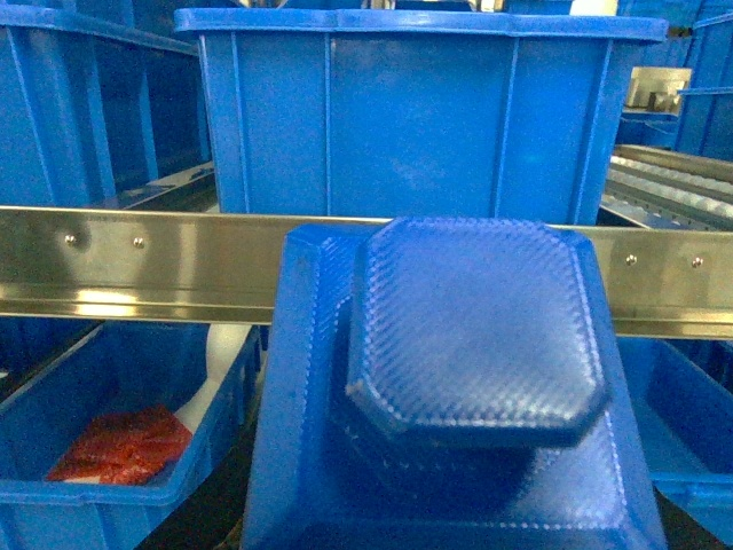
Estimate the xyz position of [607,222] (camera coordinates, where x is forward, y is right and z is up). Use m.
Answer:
(0.437, 0.218, 0.061)

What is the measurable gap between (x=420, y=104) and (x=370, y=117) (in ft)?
0.125

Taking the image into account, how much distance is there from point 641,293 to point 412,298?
1.199 feet

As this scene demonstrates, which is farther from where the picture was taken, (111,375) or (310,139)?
(111,375)

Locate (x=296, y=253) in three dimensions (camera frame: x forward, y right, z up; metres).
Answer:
(0.071, -0.012, 0.005)

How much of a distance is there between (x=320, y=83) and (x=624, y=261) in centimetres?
26.5

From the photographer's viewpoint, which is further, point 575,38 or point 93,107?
point 93,107

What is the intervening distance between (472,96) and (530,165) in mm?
71

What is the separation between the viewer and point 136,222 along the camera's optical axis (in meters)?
0.355

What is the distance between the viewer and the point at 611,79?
13.33 inches

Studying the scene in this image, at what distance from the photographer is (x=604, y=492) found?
0.061 metres

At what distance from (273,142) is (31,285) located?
0.218 meters

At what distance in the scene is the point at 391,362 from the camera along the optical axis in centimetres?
6.3

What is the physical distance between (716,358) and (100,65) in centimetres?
127.1

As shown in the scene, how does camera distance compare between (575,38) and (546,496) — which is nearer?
(546,496)

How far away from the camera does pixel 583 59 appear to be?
0.331m

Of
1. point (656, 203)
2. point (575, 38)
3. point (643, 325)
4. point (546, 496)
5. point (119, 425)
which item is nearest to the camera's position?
point (546, 496)

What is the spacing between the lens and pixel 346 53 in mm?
329

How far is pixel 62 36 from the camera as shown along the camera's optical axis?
0.347m

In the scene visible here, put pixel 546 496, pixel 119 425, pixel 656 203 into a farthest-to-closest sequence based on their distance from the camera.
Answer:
pixel 119 425 > pixel 656 203 > pixel 546 496

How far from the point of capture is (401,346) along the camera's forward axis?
65 mm

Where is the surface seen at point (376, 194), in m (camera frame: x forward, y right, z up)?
(0.370, -0.001, 0.074)

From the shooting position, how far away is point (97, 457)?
82.5 centimetres
